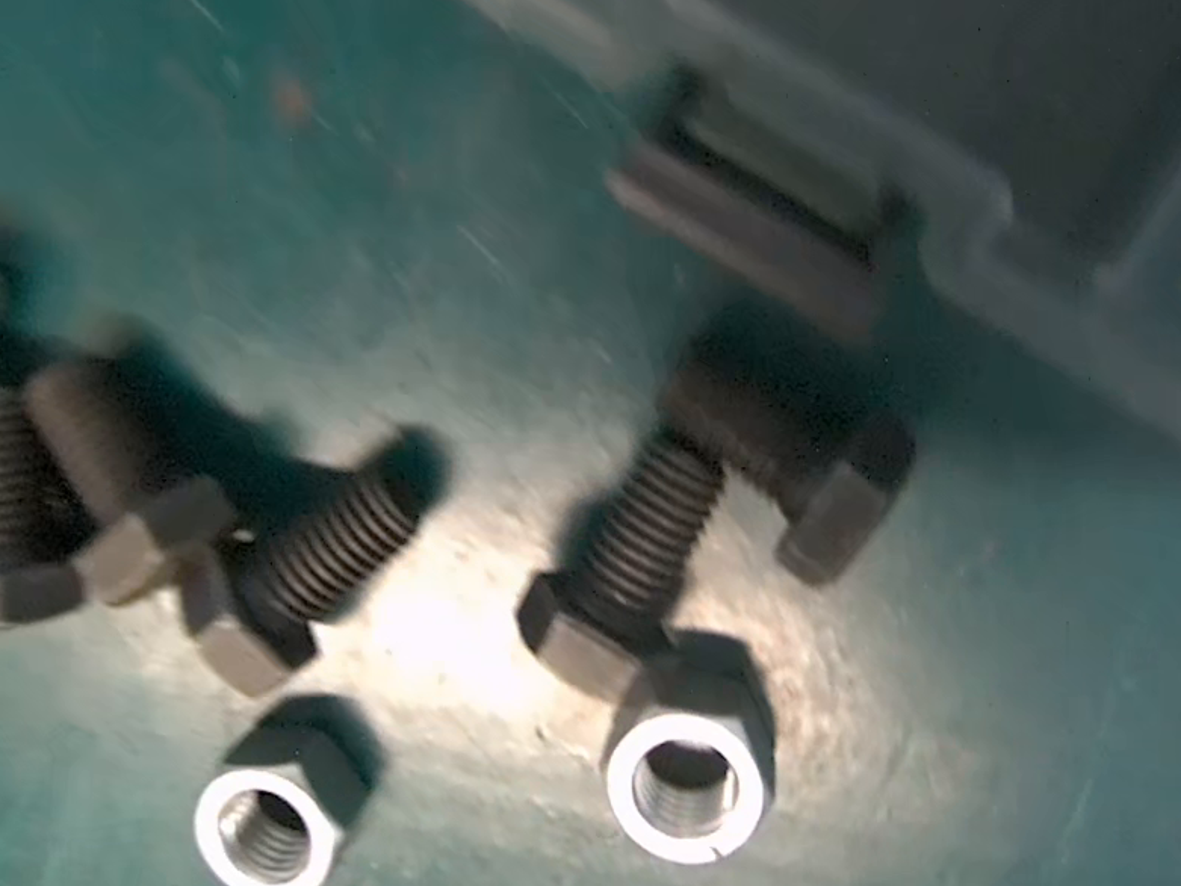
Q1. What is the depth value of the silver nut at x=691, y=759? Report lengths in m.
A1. 0.157

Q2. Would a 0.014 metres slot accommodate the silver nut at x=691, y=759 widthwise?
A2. No.

